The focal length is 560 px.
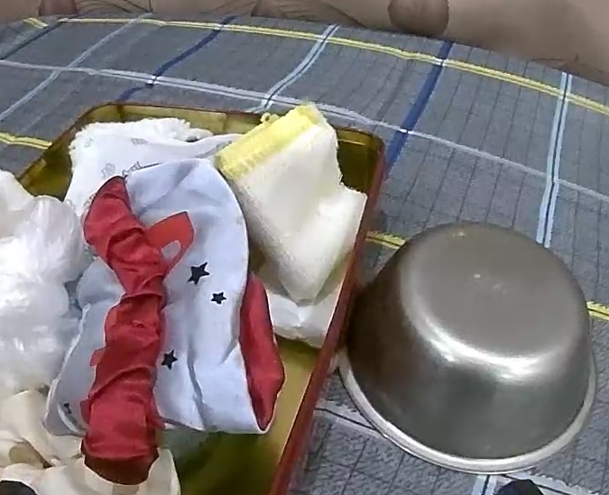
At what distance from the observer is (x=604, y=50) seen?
0.403 metres

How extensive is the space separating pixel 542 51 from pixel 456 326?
333mm

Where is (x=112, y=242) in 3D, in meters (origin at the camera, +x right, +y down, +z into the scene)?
(-0.071, -0.003, 0.198)

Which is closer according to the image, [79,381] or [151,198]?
[79,381]

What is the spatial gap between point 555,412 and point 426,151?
0.670ft

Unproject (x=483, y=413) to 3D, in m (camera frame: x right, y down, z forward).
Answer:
(0.070, 0.062, 0.201)

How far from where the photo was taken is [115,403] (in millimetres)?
146

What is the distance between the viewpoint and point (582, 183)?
0.347 meters

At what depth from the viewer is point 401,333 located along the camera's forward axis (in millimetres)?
214

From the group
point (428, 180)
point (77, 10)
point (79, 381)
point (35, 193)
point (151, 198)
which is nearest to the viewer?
point (79, 381)

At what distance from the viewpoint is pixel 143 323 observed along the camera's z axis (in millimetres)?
166

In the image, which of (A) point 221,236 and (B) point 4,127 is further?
(B) point 4,127

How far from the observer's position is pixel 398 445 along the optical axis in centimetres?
21.1

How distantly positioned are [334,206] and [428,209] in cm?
8.9

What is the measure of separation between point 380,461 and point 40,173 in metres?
0.223

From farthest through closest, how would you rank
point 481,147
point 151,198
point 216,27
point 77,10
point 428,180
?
point 77,10 > point 216,27 > point 481,147 > point 428,180 > point 151,198

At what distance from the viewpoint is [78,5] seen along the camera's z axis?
1.934 ft

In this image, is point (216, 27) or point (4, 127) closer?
point (4, 127)

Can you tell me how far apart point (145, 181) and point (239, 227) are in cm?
5.1

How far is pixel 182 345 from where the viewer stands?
157 mm

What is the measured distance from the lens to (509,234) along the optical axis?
0.244 meters

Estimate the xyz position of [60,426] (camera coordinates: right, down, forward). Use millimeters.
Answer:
(-83, 60, 170)

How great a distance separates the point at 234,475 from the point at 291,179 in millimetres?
122
